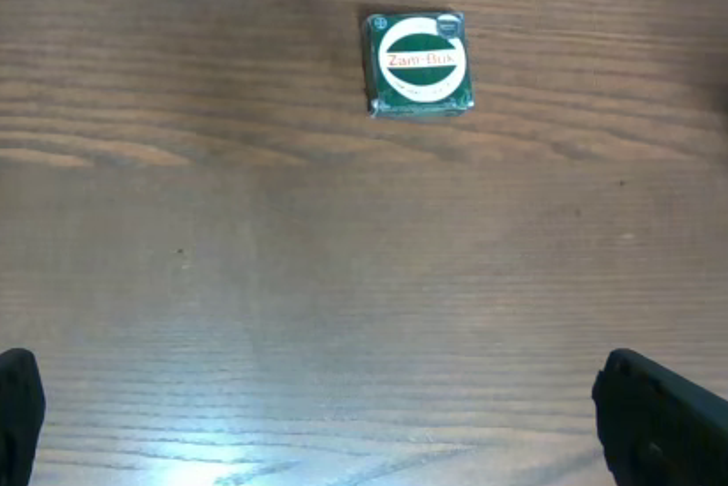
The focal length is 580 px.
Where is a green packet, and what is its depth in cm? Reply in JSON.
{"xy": [417, 64], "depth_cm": 36.1}
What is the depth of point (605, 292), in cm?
37.6
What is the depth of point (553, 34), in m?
0.402
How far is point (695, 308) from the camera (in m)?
0.380
